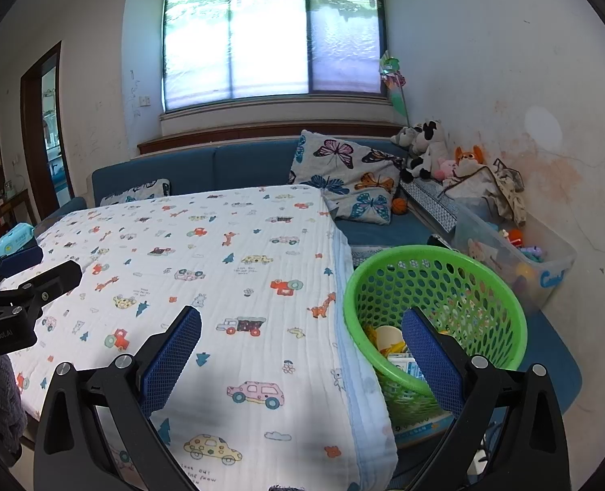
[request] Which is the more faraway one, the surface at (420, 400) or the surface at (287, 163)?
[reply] surface at (287, 163)
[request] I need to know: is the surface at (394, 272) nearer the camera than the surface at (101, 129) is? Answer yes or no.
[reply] Yes.
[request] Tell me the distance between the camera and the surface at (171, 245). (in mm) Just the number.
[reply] 438
